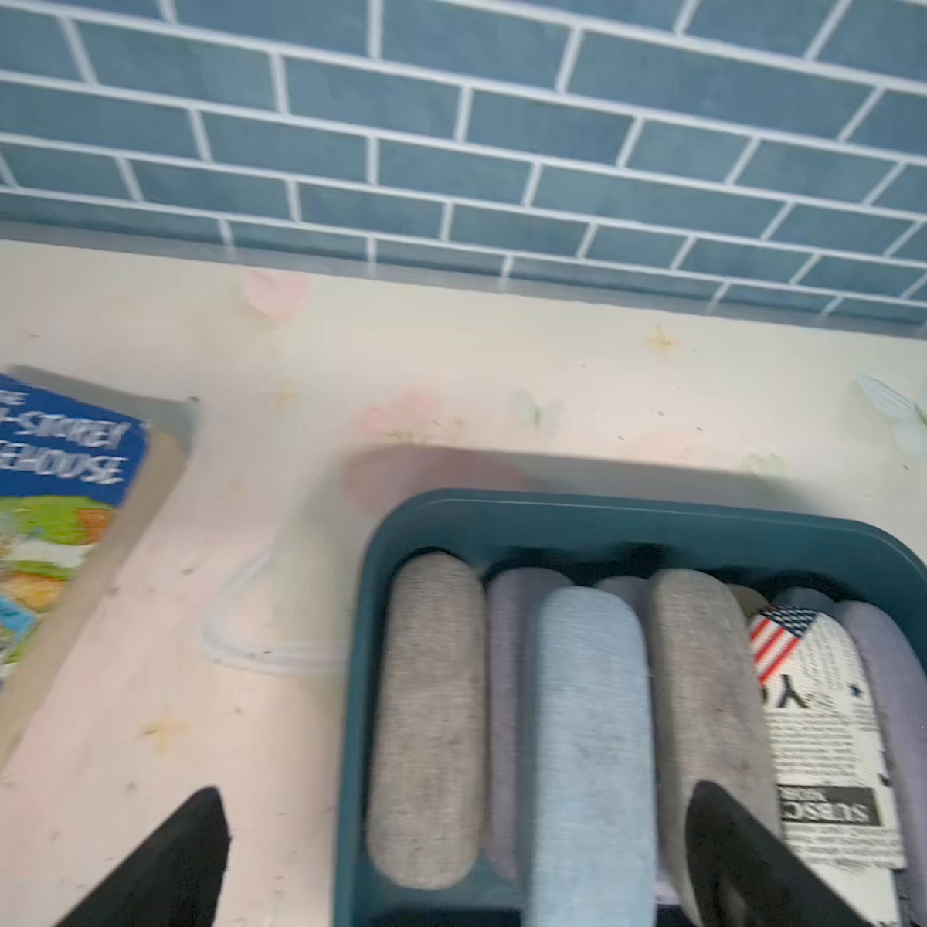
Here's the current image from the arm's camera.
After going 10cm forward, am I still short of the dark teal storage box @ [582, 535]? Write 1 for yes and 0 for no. 1
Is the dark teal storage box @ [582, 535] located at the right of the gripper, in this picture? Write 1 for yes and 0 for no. 1
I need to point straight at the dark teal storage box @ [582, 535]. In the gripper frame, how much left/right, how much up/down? 7.8cm to the right / 8.3cm down
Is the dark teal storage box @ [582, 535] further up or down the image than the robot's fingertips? up
